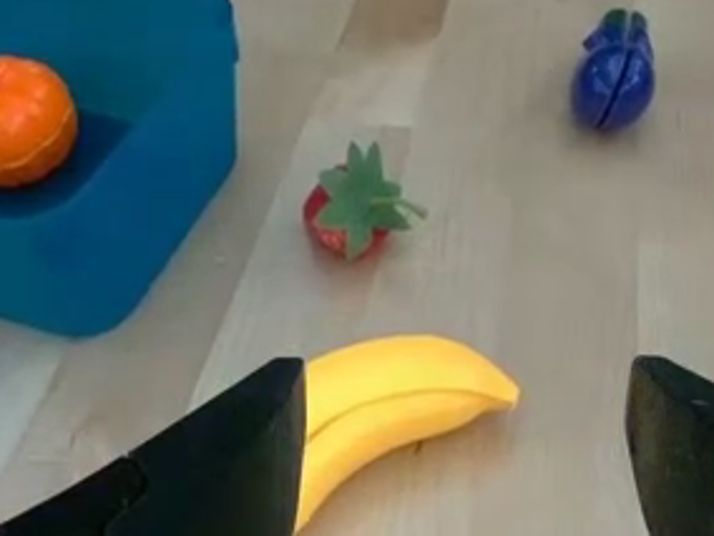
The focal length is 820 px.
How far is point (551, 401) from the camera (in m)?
0.253
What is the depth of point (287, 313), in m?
0.279
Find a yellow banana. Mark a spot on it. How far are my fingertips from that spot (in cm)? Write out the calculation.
Where the fingertips would meet: at (473, 399), depth ≈ 11.0 cm
Yellow banana: at (390, 413), depth ≈ 22.2 cm
Forward = object depth − fingertip depth = 22.2 − 11.0 = 11.2 cm
Right of the fingertips ≈ -1.2 cm
Down from the fingertips ≈ 2.4 cm
Total distance = √(forward² + right² + down²) = √(11.2² + (-1.2)² + 2.4²) = 11.5 cm
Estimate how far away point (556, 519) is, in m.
0.227
